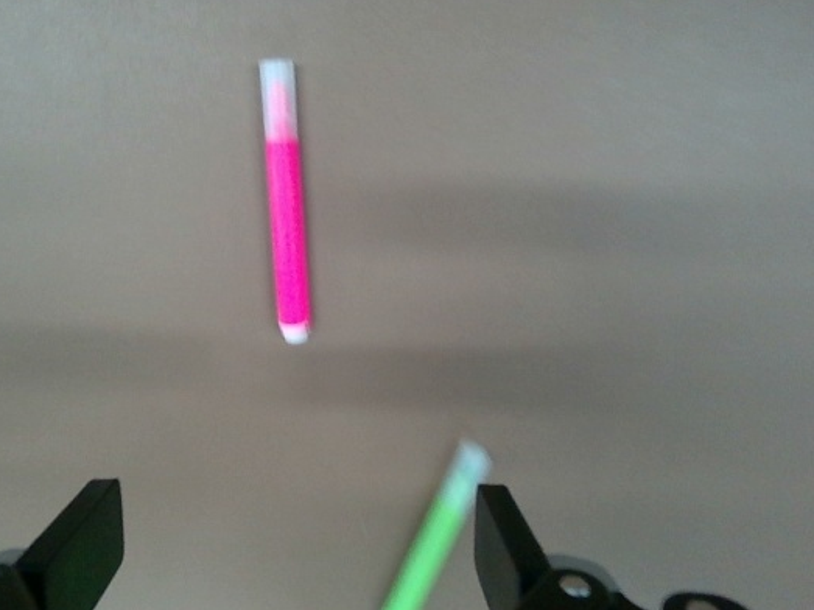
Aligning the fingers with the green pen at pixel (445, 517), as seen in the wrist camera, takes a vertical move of 92 millimeters down.
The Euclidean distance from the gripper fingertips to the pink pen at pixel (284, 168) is 160 millimeters.
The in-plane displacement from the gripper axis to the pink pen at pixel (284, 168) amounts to 16 millimeters left and 97 millimeters up.
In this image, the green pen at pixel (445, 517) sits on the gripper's right.
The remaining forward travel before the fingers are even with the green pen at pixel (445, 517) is 161 millimeters.
